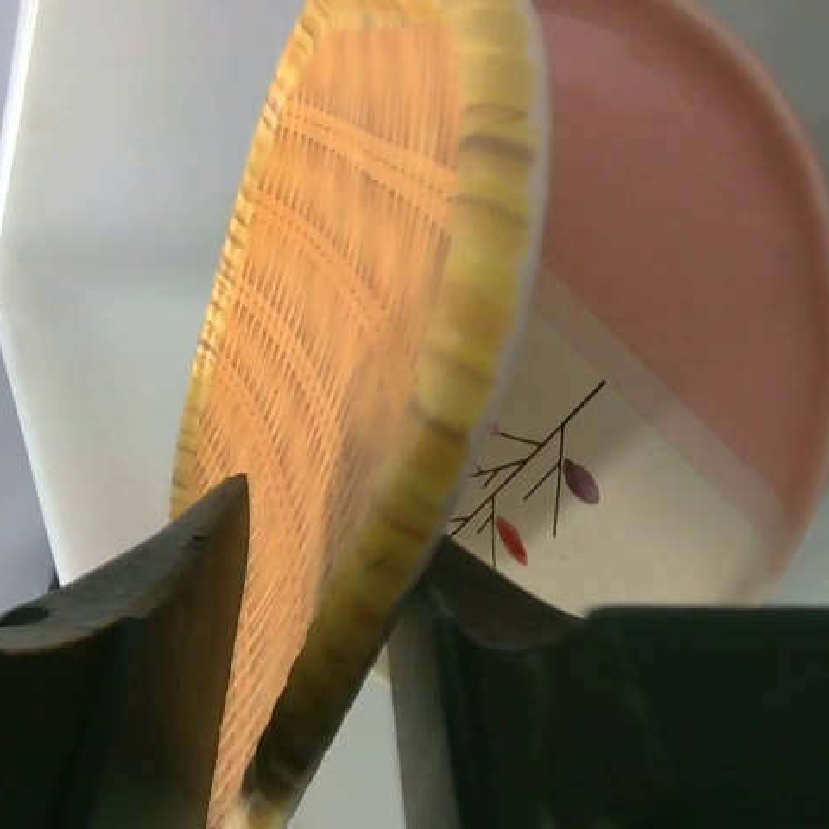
| distance from fingertips to the pink plate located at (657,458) | 7.8cm |
